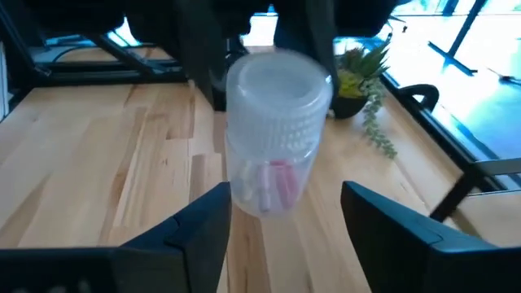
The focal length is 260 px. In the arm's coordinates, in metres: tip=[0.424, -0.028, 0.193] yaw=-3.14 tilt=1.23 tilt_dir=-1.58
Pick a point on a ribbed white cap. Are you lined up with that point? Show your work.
Ribbed white cap: pixel (279, 113)
Spot straight below the gripper: below the image
Offset right in the image ~ -0.008 m
Offset up in the image ~ -0.005 m, ignoring height (the point only appears above the landing spot because of the viewpoint)
Image right, in the arm's axes = (cos(yaw), sin(yaw)) = (cos(-3.14), sin(-3.14)) = (-1.000, -0.002)
Image up, in the arm's axes = (-sin(yaw), cos(yaw)) = (0.002, -1.000)
Move = offset right * image right + offset up * image up = -0.008 * (-1.000, -0.002) + (-0.005) * (0.002, -1.000) = (0.008, 0.005) m
Goal = tip + move = (0.424, -0.028) + (0.008, 0.005) = (0.432, -0.023) m
Distance to move = sqrt(0.008**2 + 0.005**2) = 0.009 m
Lined up (within 0.02 m)? 0.009 < 0.02, so yes
